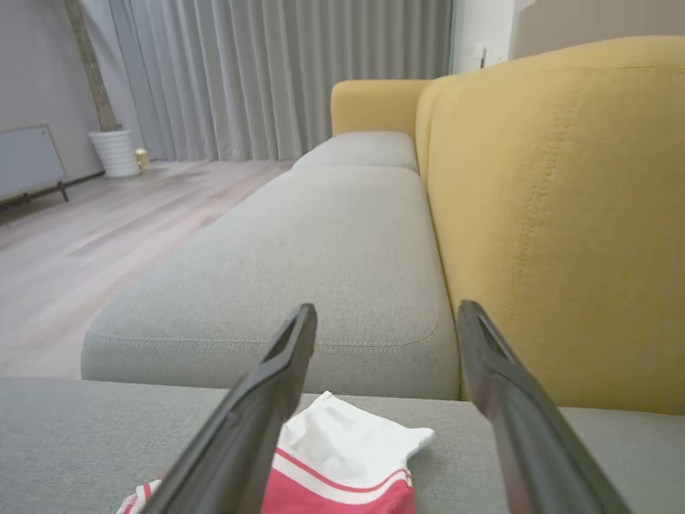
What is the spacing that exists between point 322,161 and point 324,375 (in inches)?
47.65

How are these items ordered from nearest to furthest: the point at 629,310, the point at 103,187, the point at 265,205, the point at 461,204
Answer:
the point at 629,310
the point at 461,204
the point at 265,205
the point at 103,187

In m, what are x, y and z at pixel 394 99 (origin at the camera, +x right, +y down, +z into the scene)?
(0.359, -1.074, 2.464)

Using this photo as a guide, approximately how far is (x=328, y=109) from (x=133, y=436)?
137.66 inches

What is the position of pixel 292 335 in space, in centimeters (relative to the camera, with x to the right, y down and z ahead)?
(-1.4, 2.2, 9.8)

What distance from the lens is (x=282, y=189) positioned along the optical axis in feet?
3.562

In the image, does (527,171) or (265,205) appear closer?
(527,171)

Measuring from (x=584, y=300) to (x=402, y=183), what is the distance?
0.884 m

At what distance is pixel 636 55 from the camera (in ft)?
0.898

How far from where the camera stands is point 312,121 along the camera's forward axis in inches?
138.27

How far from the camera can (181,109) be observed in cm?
364.0

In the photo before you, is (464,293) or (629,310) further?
(464,293)

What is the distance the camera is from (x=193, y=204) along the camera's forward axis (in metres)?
2.332

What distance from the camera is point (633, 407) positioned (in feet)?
1.193

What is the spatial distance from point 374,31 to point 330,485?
359.5 cm

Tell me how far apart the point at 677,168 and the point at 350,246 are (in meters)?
0.487

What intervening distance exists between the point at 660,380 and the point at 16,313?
1.710 metres

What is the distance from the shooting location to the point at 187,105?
3.618 metres

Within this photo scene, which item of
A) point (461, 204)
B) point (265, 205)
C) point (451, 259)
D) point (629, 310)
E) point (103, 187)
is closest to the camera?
point (629, 310)

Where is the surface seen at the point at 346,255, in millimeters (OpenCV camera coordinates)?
(8, -3, 635)

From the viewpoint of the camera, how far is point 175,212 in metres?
2.200

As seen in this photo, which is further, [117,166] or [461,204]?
[117,166]

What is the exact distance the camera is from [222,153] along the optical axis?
376.0cm
